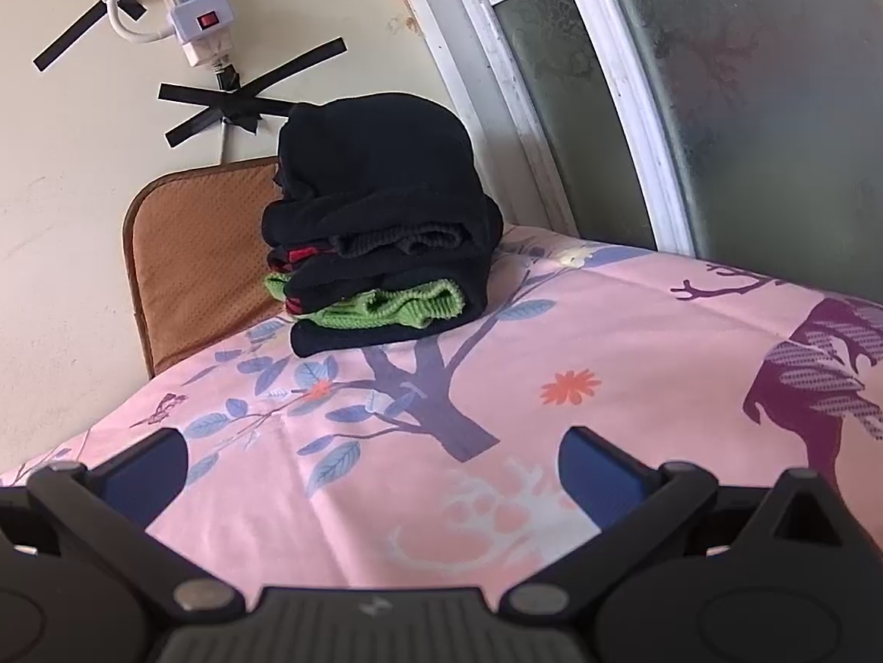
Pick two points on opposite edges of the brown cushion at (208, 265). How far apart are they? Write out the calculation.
Actual size ≈ 19.2 cm
Opposite edges: (193, 169), (221, 339)
Size in the image = √((221 − 193)² + (339 − 169)²) = 172 px
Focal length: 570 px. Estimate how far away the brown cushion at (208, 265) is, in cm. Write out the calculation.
Depth = focal length × actual size ÷ size in the image = 570 × 19.2 ÷ 172 = 63.6 cm
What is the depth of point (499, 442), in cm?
28.0
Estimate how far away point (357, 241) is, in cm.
41.9
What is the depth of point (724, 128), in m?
0.364
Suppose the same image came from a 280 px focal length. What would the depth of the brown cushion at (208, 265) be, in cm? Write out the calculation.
Depth = focal length × actual size ÷ size in the image = 280 × 19.2 ÷ 172 = 31.3 cm
